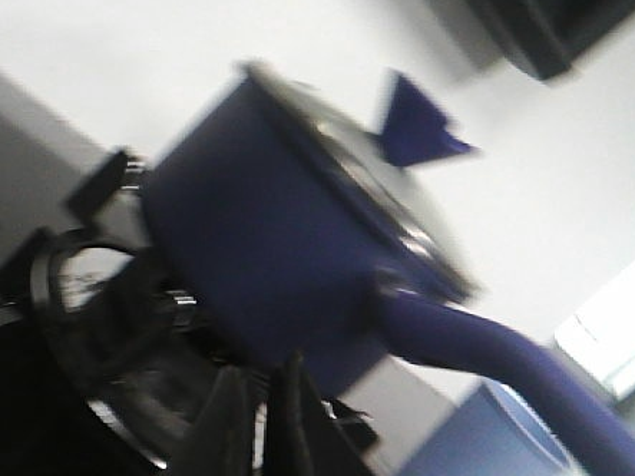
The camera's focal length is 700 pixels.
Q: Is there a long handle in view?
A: Yes
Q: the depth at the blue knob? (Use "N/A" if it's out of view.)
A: 0.342 m
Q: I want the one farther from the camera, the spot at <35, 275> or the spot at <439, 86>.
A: The spot at <439, 86>
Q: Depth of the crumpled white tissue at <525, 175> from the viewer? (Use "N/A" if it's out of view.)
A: N/A
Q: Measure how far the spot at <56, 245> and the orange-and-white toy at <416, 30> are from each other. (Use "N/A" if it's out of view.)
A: N/A
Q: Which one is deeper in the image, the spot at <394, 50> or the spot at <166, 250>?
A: The spot at <394, 50>
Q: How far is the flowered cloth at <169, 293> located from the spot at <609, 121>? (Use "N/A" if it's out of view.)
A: N/A
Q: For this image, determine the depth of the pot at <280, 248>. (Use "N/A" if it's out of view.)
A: 0.294 m
